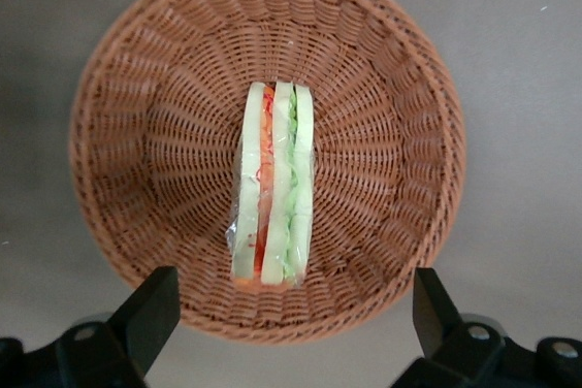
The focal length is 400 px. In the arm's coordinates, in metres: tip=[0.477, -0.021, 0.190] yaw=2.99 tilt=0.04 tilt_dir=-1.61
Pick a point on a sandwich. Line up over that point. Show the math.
Sandwich: pixel (271, 187)
Where the gripper would land: (310, 208)
Error right in the image ~ -0.024 m
Error up in the image ~ 0.014 m
Image right, in the arm's axes = (cos(yaw), sin(yaw)) = (cos(2.99), sin(2.99)) = (-0.989, 0.151)
Image up, in the arm's axes = (-sin(yaw), cos(yaw)) = (-0.151, -0.989)
Move = error right * image right + error up * image up = -0.024 * (-0.989, 0.151) + 0.014 * (-0.151, -0.989) = (0.022, -0.017) m
Goal = tip + move = (0.477, -0.021) + (0.022, -0.017) = (0.499, -0.038) m
Length of the move = sqrt(0.022**2 + (-0.017)**2) = 0.028 m
Lined up before the move (within 0.02 m)? 0.028 >= 0.02, so no
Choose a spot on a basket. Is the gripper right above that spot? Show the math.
Basket: pixel (131, 141)
Where the gripper would land: (310, 208)
Error right in the image ~ -0.148 m
Error up in the image ~ 0.037 m
Image right, in the arm's axes = (cos(yaw), sin(yaw)) = (cos(2.99), sin(2.99)) = (-0.989, 0.151)
Image up, in the arm's axes = (-sin(yaw), cos(yaw)) = (-0.151, -0.989)
Move = error right * image right + error up * image up = -0.148 * (-0.989, 0.151) + 0.037 * (-0.151, -0.989) = (0.141, -0.059) m
Goal = tip + move = (0.477, -0.021) + (0.141, -0.059) = (0.618, -0.080) m
Length of the move = sqrt(0.141**2 + (-0.059)**2) = 0.153 m
Lined up (within 0.02 m)? 0.153 >= 0.02, so no
